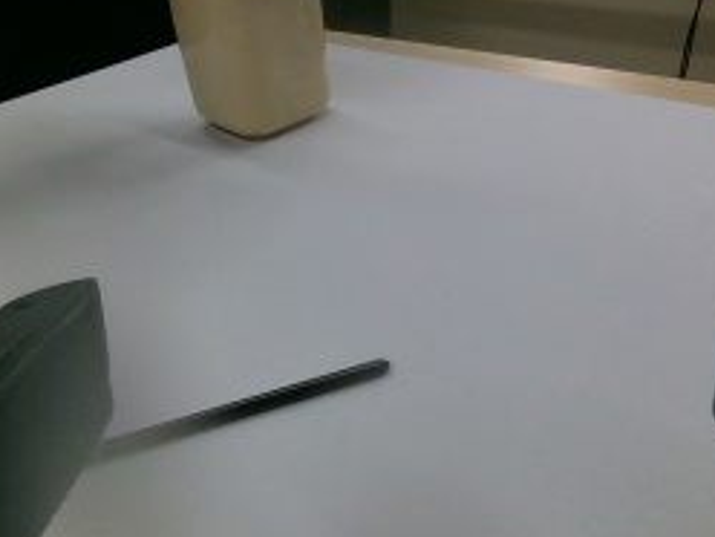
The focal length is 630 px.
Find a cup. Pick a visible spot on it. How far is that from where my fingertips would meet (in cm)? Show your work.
Where the fingertips would meet: pixel (403, 295), depth ≈ 11.2 cm
Cup: pixel (252, 41), depth ≈ 39.8 cm
Forward = object depth - fingertip depth = 39.8 - 11.2 = 28.6 cm
Right of the fingertips ≈ -7.3 cm
Down from the fingertips ≈ -14.4 cm
Total distance = sqrt(forward^2 + right^2 + down^2) = sqrt(28.6^2 + (-7.3)^2 + (-14.4)^2) = 32.8 cm
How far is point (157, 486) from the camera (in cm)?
20.8
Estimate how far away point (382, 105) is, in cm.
46.9
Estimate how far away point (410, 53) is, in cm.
62.4
